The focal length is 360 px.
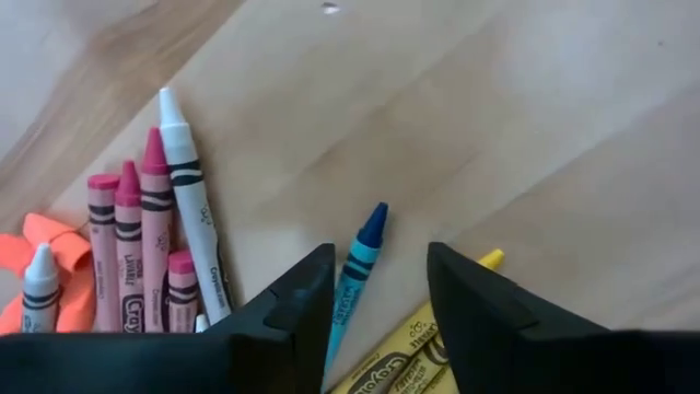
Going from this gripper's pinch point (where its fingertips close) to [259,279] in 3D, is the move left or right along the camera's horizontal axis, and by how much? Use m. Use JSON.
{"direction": "left", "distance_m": 0.039}

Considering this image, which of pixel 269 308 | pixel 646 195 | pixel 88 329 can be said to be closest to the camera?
pixel 269 308

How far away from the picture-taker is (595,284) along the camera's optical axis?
10.0 cm

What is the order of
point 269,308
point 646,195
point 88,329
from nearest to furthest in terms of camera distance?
1. point 269,308
2. point 646,195
3. point 88,329

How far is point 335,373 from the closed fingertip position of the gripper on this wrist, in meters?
0.045

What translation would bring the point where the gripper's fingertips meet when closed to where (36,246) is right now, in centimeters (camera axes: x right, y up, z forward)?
(-10.9, 0.4, 0.0)

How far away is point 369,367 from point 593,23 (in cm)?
11.2

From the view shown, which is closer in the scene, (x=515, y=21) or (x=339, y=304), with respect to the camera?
(x=515, y=21)

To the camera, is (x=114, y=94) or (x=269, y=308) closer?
(x=269, y=308)

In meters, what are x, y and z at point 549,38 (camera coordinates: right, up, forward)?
(0.046, 0.038, 0.082)

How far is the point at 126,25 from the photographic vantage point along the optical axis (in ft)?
0.296

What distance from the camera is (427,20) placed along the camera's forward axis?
0.273 ft

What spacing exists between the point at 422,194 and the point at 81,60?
9.9 cm

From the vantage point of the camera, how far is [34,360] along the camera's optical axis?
35 mm

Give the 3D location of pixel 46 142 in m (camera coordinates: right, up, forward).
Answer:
(-0.090, 0.017, 0.103)

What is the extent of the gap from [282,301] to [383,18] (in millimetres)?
68

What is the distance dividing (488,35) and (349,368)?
108mm

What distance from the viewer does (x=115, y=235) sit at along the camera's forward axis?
107 millimetres

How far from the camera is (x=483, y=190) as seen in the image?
9.5 centimetres

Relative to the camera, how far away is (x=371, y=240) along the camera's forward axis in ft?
0.327

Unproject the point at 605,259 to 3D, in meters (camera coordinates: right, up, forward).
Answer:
(0.071, -0.017, 0.098)

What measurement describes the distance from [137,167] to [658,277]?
0.151 metres

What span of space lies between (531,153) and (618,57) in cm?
2.8

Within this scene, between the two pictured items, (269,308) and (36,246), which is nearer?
(269,308)

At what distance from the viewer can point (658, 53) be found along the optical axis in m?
0.080

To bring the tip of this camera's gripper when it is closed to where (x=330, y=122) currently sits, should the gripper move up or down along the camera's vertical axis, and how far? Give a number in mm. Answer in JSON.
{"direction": "up", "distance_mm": 39}

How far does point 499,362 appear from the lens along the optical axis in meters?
0.066
